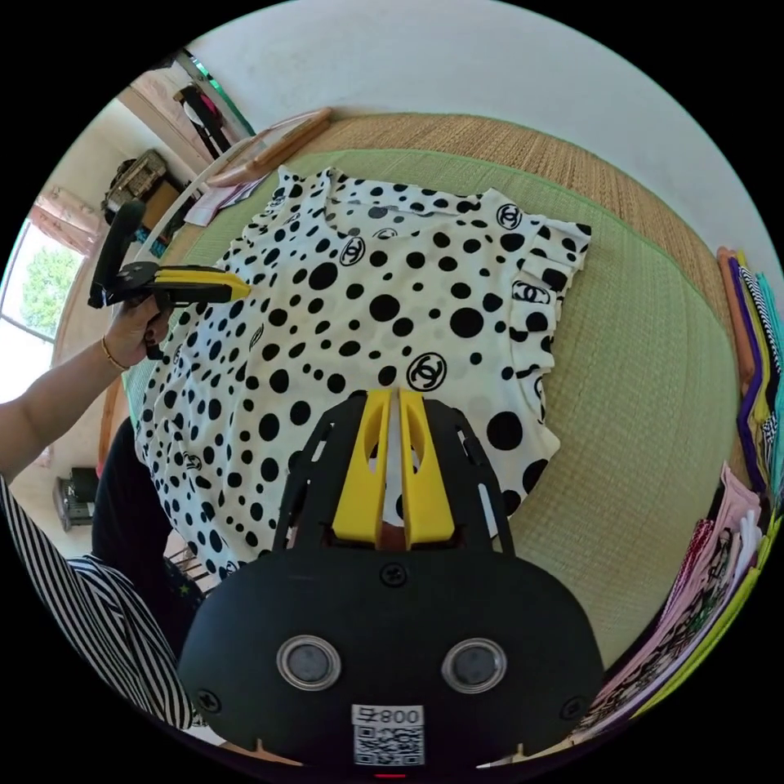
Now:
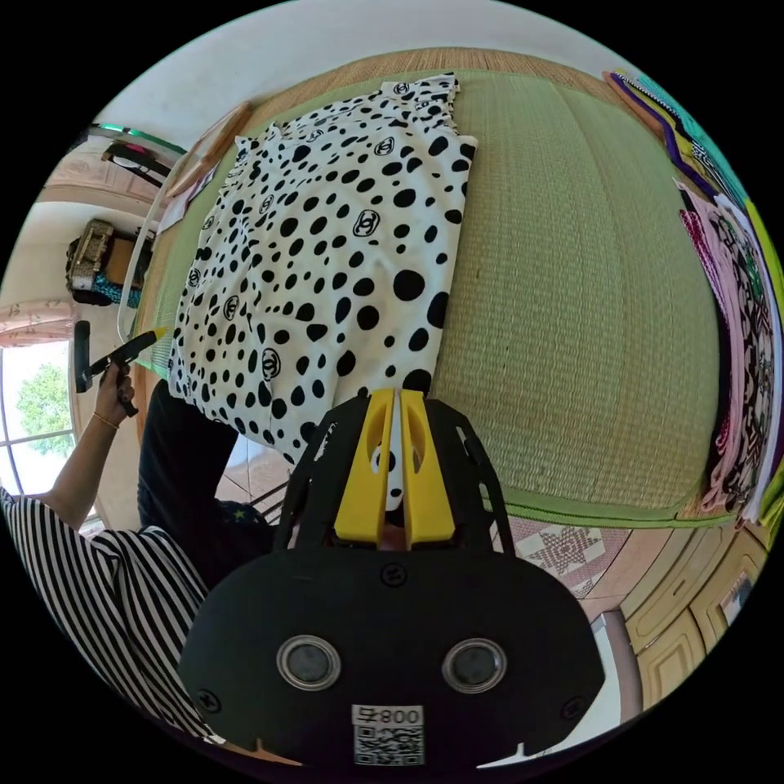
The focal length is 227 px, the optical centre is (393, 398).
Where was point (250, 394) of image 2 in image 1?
[213, 563]
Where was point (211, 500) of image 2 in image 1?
[162, 565]
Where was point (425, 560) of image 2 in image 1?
on the gripper
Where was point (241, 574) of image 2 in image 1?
on the gripper
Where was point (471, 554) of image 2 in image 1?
on the gripper
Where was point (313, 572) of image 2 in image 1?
on the gripper
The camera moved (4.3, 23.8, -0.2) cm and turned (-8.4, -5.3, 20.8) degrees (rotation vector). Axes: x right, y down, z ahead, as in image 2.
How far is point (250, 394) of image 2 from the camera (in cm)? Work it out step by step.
In image 1: (213, 563)
Lens distortion: too large to triangulate
Depth ≈ 23.1 cm
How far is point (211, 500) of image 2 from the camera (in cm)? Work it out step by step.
In image 1: (162, 565)
Lens distortion: too large to triangulate
Depth ≈ 31.5 cm
